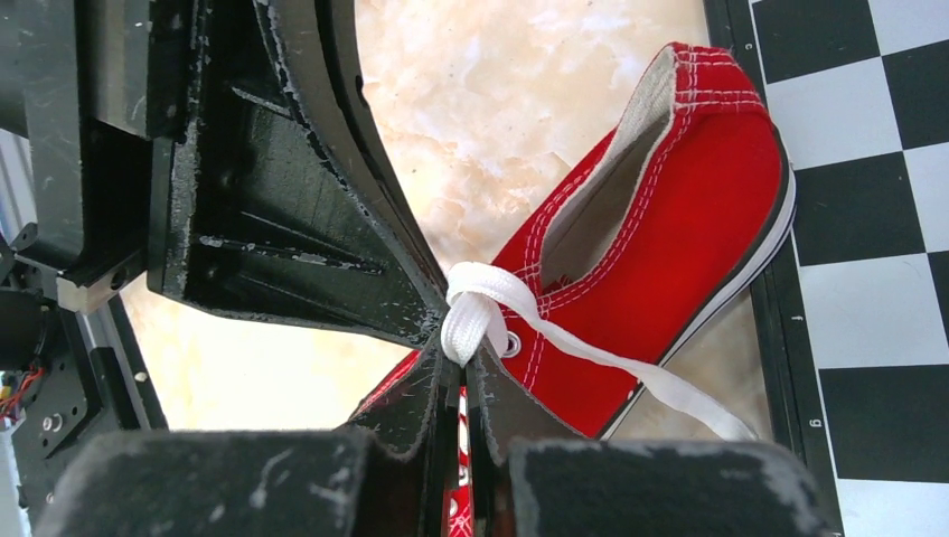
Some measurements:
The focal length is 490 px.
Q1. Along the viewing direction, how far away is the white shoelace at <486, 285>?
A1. 13.8 cm.

